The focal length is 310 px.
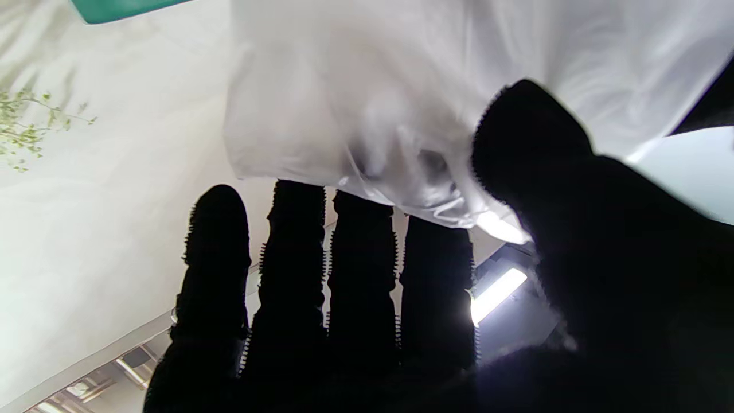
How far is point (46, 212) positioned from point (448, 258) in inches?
25.33

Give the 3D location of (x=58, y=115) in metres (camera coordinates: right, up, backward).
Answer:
(-0.437, 0.132, -0.452)

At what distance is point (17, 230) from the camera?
18.61 inches

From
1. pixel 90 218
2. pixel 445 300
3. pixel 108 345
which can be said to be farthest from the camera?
pixel 108 345

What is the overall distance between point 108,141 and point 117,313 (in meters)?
0.330

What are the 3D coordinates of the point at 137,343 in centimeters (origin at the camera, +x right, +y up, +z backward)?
(-44.4, -28.2, -63.1)

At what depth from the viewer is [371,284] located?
0.319ft

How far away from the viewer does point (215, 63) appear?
1.759ft

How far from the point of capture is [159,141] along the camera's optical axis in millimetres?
533

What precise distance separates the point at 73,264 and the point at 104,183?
0.506 feet

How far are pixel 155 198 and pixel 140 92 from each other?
0.182m

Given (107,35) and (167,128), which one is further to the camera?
(167,128)

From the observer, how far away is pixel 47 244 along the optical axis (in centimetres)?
49.9

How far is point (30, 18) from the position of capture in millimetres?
397

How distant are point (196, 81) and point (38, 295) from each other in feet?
1.470

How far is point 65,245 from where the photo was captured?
1.685ft

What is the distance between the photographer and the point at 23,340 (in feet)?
1.719

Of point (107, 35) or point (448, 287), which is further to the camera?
point (107, 35)

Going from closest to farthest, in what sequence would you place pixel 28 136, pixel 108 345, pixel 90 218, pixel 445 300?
pixel 445 300
pixel 28 136
pixel 90 218
pixel 108 345

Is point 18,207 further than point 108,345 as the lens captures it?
No

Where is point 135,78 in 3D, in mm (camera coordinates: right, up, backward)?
(-345, 198, -485)

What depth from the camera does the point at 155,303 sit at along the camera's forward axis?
0.630 meters

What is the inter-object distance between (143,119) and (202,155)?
0.105 metres
